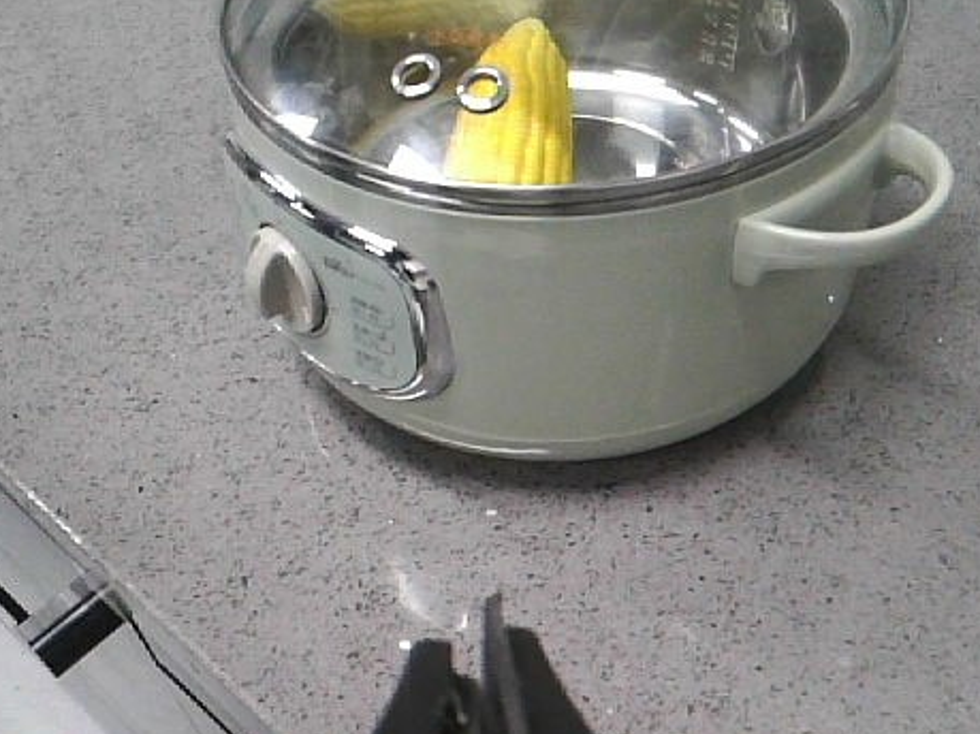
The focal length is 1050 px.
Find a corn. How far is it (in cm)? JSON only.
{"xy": [517, 141], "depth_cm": 39.9}
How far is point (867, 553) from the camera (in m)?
0.379
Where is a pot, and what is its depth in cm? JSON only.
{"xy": [699, 116], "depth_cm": 45.8}
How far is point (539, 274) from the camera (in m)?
0.319
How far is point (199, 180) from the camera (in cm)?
55.7
